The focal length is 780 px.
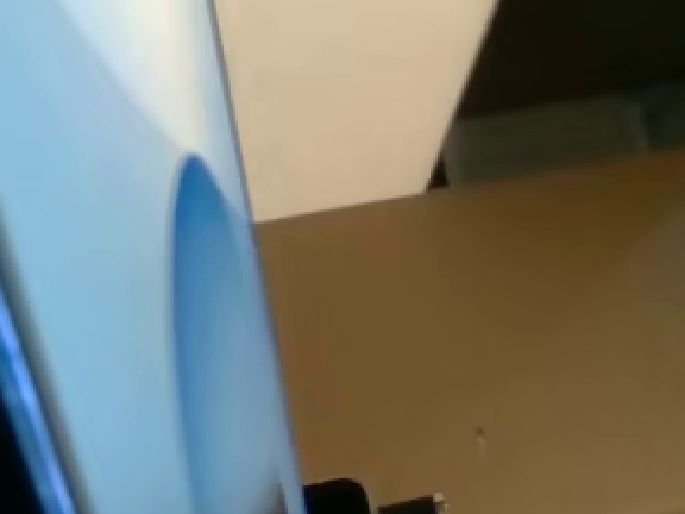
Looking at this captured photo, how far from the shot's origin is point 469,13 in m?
0.61

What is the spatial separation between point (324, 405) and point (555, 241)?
1.054 feet

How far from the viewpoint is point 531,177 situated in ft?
3.02

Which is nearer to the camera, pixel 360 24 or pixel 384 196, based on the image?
pixel 360 24

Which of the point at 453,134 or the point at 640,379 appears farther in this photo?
the point at 640,379

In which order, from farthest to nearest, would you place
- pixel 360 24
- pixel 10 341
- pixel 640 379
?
pixel 640 379, pixel 360 24, pixel 10 341

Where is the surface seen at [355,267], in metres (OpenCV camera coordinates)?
(0.013, 0.013, 0.899)

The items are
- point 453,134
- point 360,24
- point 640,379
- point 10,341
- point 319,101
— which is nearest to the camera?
point 10,341

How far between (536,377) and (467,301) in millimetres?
112

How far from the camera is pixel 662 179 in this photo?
91.5 centimetres

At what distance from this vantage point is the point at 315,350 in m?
0.87

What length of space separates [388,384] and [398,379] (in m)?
0.01

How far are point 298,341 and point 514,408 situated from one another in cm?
25.0

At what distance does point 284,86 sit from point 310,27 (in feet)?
0.26

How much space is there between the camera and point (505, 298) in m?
0.89

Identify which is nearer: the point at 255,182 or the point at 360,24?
the point at 360,24

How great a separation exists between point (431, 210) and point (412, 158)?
94mm

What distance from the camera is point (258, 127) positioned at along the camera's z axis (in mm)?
702

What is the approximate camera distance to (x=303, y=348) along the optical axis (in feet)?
2.87

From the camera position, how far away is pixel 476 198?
91.6 cm

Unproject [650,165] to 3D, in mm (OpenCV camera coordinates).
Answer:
(351, -104, 920)

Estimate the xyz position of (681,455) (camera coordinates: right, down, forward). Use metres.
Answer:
(0.361, 0.213, 0.840)

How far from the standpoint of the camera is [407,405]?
0.86m
